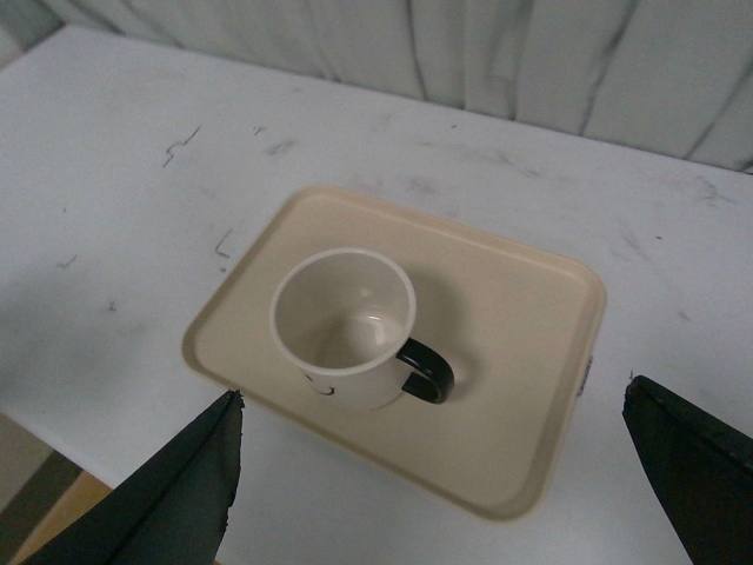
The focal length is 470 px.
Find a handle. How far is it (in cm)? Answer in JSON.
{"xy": [432, 383], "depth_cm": 29.0}
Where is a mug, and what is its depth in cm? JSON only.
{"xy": [344, 306], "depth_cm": 37.0}
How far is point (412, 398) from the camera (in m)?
0.345
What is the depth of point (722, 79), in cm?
36.0
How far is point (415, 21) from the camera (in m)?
0.440
